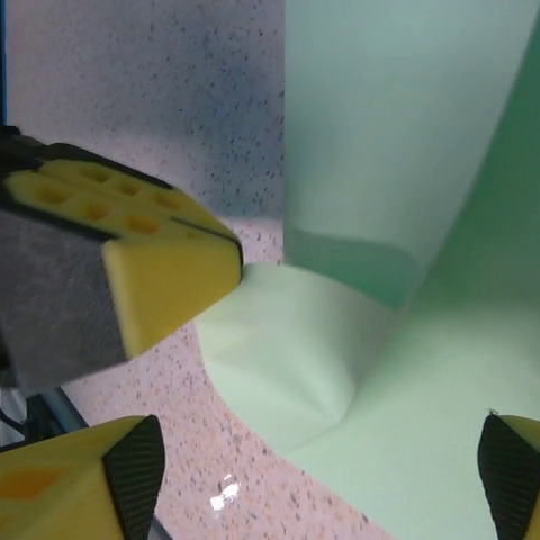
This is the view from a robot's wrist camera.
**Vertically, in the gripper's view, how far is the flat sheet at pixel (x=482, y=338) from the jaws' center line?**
up by 2 millimeters

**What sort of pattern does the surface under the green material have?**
It is covered in small dark speckles on a paler background.

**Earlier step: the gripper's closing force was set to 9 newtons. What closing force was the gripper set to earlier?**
It was set to 9 newtons.

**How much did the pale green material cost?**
The photo can't show that.

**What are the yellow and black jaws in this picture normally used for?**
They are normally used for gripping and holding things.

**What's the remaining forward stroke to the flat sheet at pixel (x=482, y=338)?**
34 millimeters

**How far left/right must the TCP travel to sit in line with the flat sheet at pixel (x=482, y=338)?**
right by 45 millimeters

